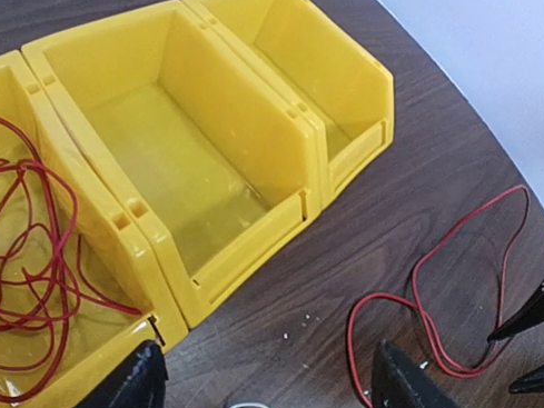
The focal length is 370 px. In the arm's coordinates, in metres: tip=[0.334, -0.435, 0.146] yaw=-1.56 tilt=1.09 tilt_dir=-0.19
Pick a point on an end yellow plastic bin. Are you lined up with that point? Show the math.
End yellow plastic bin: pixel (327, 78)
Spot straight below the gripper: (184, 381)
Offset right in the image ≈ 0.092 m
Offset up in the image ≈ 0.251 m
Image right, in the arm's axes = (cos(yaw), sin(yaw)) = (cos(-1.56), sin(-1.56)) = (0.011, -1.000)
Image up, in the arm's axes = (-sin(yaw), cos(yaw)) = (1.000, 0.011)
Move = offset right × image right + offset up × image up = 0.092 × (0.011, -1.000) + 0.251 × (1.000, 0.011) = (0.252, -0.089) m
New position = tip + move = (0.334, -0.435) + (0.252, -0.089) = (0.586, -0.524) m
Length of the move = √(0.252² + (-0.089)²) = 0.267 m
Lined up (within 0.02 m)? 0.267 ≥ 0.02, so no
